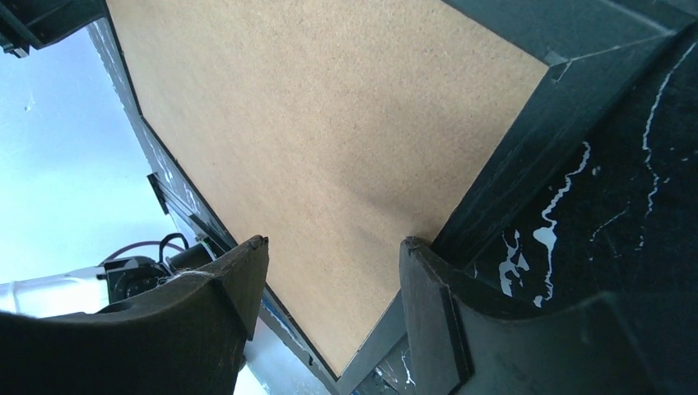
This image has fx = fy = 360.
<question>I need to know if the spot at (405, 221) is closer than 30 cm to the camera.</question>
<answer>yes</answer>
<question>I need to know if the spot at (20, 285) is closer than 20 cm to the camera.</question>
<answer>no</answer>
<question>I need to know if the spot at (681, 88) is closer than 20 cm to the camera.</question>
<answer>yes</answer>
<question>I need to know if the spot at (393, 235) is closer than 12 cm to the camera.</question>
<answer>no</answer>
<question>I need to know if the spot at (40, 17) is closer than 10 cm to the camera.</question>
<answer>no</answer>
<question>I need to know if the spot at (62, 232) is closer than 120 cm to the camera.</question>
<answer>yes</answer>
